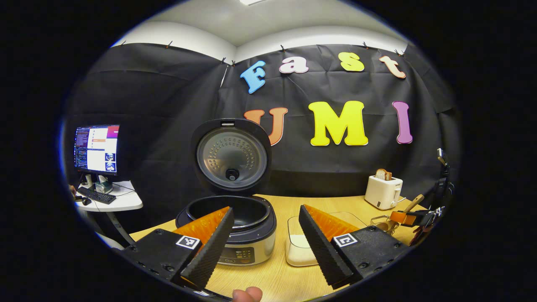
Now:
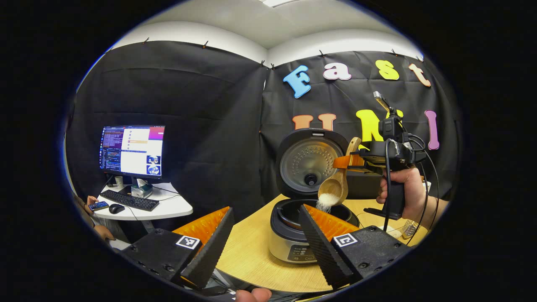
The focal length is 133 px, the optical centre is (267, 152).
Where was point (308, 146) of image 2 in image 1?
[222, 138]
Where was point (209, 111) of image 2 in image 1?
[164, 109]
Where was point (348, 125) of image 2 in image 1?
[301, 118]
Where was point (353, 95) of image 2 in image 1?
[308, 87]
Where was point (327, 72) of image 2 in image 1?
[284, 66]
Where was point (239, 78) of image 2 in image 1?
[196, 75]
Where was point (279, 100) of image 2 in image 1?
[234, 96]
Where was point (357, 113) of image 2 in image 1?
[310, 106]
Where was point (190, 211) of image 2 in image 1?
[140, 205]
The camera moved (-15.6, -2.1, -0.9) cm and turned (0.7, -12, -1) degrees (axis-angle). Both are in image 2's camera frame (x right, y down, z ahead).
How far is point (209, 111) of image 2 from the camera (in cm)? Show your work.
Same point in image 1: (164, 109)
Lens distortion: too large to triangulate
Depth: about 80.9 cm
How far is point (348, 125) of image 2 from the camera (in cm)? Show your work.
Same point in image 1: (301, 118)
Lens distortion: too large to triangulate
Depth: about 70.9 cm
